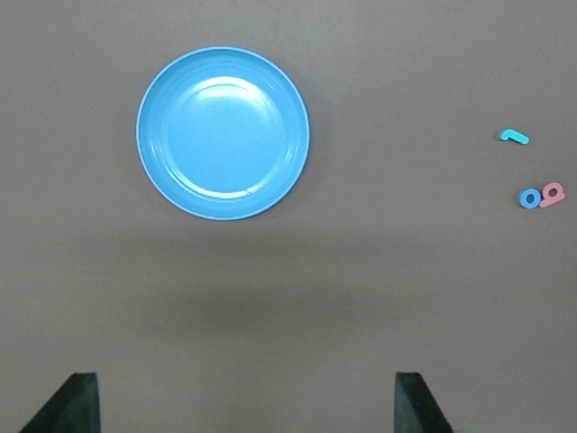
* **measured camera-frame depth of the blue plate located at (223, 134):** 0.586 m
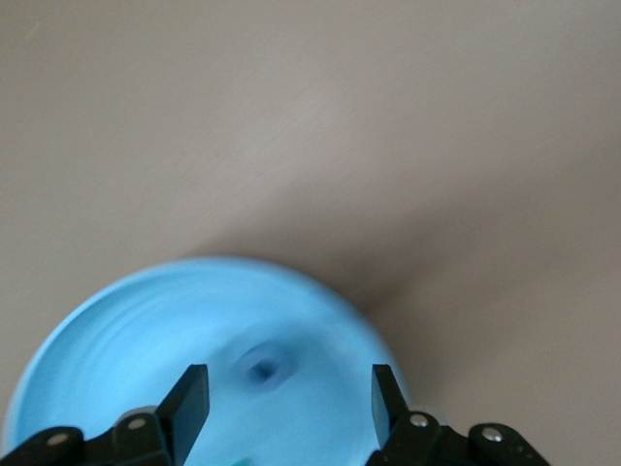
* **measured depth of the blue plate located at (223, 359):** 0.200 m
